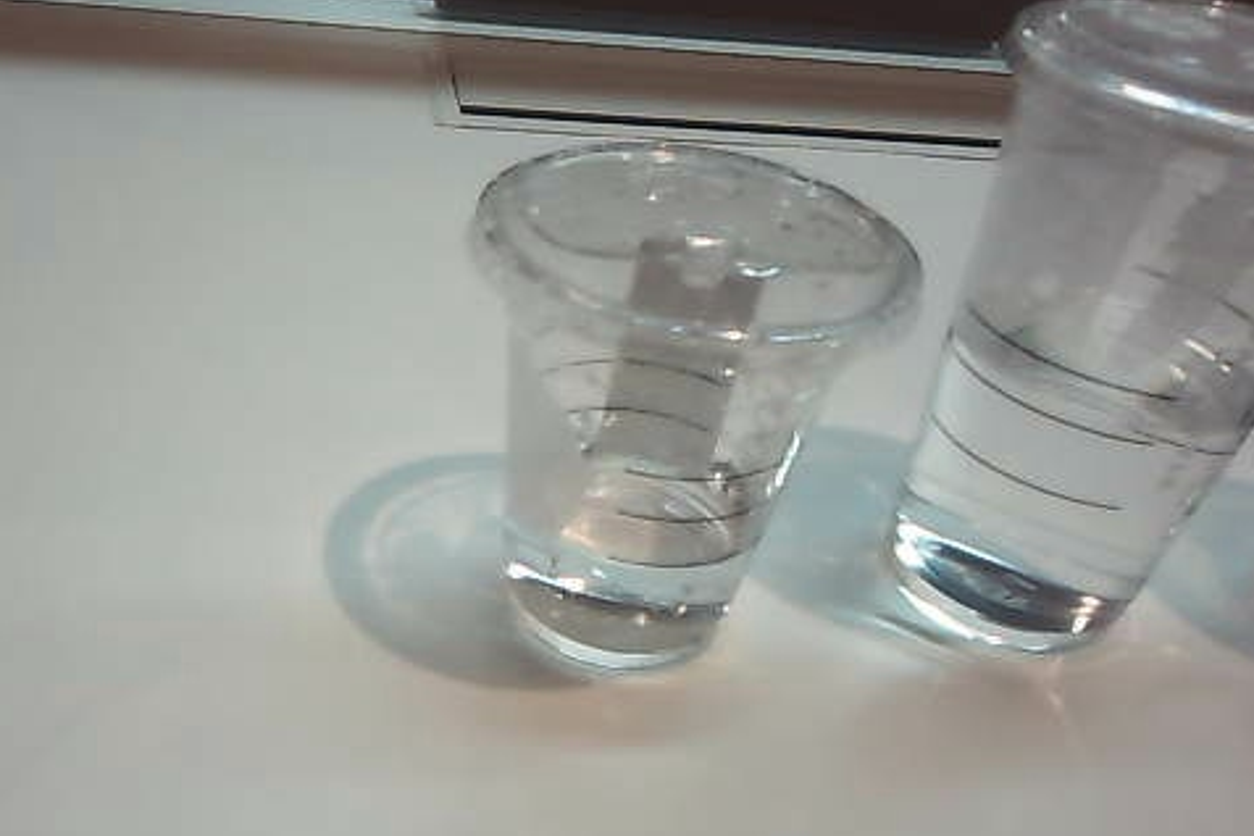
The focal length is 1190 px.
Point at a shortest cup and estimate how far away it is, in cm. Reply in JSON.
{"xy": [671, 406], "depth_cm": 24.5}
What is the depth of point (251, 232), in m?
0.48
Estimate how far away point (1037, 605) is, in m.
0.31
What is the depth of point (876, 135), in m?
0.64
